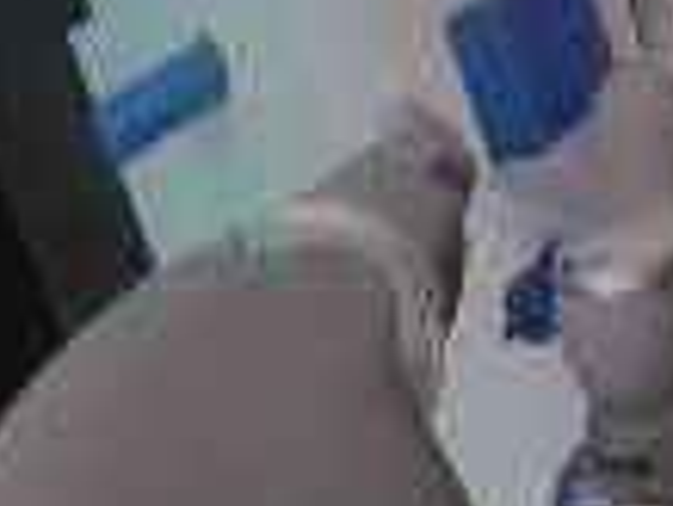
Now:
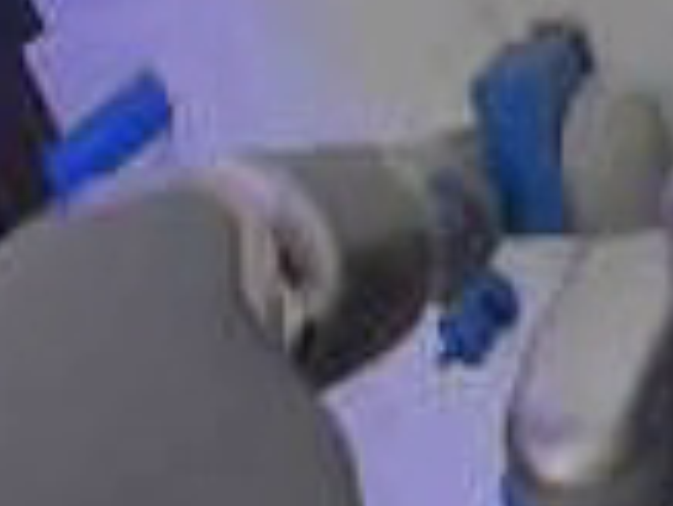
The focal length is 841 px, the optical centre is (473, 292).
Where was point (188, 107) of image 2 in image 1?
[242, 71]
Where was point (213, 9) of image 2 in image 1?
out of view
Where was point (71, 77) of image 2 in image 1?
[117, 51]
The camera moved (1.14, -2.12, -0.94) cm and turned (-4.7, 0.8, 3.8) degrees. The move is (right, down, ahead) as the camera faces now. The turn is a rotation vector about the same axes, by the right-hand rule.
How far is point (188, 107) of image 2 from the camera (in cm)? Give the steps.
Match in image 1: (242, 71)
Lens distortion: too large to triangulate
Depth ≈ 24.4 cm
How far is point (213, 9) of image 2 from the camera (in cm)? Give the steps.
Match in image 1: out of view, so can't triangulate
Depth ≈ 21.0 cm
